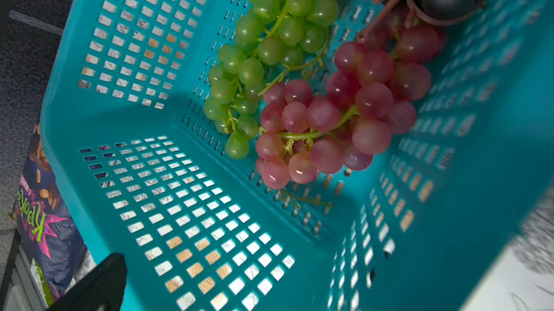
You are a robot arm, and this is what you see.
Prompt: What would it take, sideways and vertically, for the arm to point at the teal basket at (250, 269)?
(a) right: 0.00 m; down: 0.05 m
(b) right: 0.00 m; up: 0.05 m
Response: (a) right: 0.00 m; down: 0.05 m

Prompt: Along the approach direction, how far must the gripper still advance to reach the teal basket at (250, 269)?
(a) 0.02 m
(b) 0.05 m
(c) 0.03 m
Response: (c) 0.03 m

